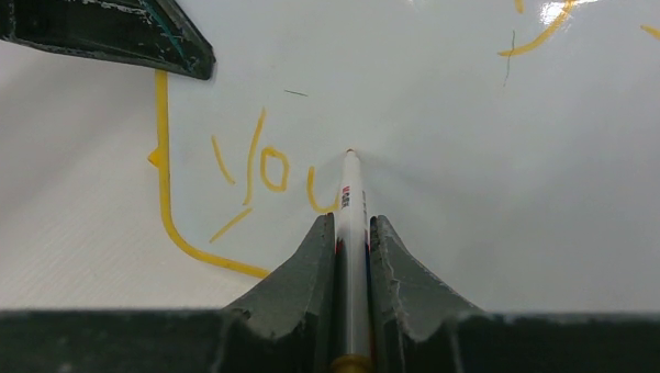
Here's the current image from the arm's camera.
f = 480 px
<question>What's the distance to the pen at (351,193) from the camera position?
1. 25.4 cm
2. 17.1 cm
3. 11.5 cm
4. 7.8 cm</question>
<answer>2</answer>
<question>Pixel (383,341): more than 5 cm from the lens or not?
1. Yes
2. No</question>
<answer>1</answer>
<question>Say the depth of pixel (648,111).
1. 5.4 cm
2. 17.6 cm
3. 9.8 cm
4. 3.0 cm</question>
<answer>2</answer>
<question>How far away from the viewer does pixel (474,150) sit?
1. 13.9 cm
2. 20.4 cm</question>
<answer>2</answer>
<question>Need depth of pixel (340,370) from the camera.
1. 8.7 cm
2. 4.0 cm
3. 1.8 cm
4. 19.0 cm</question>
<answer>1</answer>
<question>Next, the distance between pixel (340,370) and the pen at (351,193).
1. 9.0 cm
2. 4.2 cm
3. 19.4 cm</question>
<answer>1</answer>
